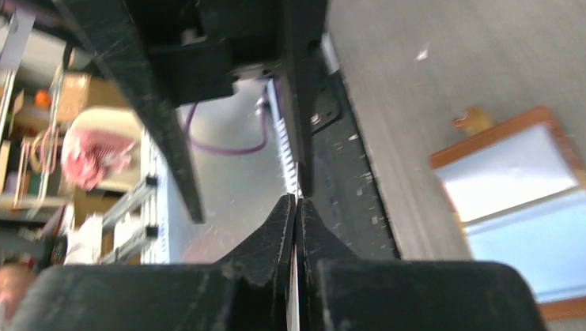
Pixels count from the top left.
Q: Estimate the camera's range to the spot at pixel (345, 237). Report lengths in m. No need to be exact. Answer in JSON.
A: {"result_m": 0.40}
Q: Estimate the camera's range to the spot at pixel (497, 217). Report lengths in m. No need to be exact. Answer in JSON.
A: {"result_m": 0.29}
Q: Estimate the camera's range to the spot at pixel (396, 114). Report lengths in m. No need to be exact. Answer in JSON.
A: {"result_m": 0.38}
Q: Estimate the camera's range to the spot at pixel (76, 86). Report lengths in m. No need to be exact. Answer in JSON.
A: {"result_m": 2.69}
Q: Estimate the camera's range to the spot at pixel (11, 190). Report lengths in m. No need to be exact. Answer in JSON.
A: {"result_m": 3.07}
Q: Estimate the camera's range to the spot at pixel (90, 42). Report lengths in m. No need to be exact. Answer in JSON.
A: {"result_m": 0.14}
